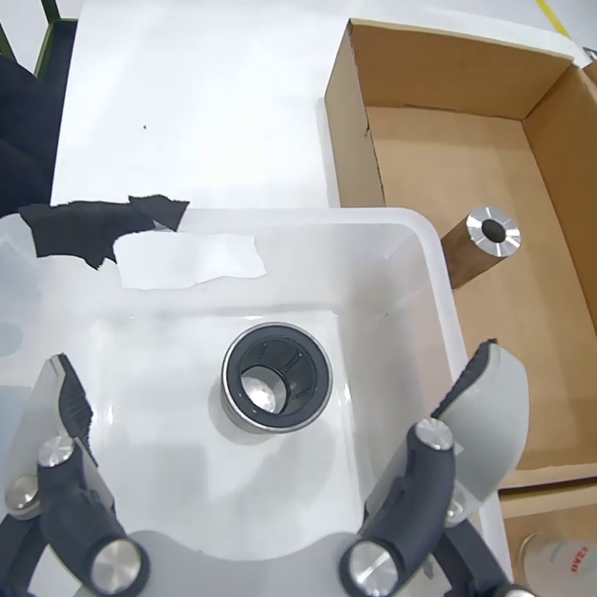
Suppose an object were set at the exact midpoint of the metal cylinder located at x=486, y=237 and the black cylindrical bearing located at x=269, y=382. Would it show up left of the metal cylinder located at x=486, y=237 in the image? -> Yes
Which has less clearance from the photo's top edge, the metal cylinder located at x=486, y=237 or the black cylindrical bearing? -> The metal cylinder
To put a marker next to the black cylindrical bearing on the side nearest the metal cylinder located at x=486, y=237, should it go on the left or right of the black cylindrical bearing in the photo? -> Right
